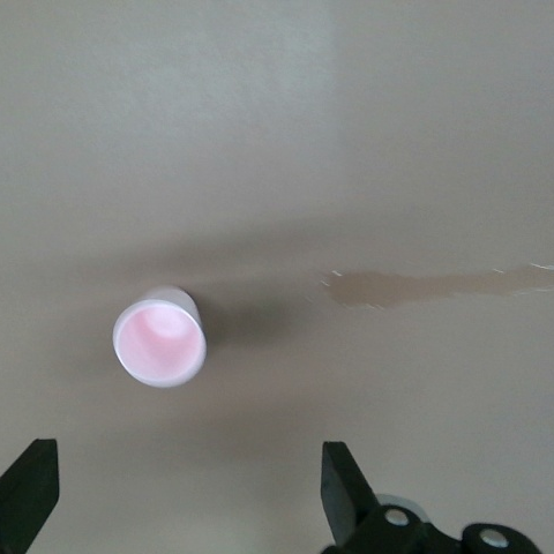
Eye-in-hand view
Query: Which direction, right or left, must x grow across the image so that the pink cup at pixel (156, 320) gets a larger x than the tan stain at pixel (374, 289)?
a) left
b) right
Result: a
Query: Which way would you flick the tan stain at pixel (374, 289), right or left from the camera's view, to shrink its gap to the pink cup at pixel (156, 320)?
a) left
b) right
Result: a
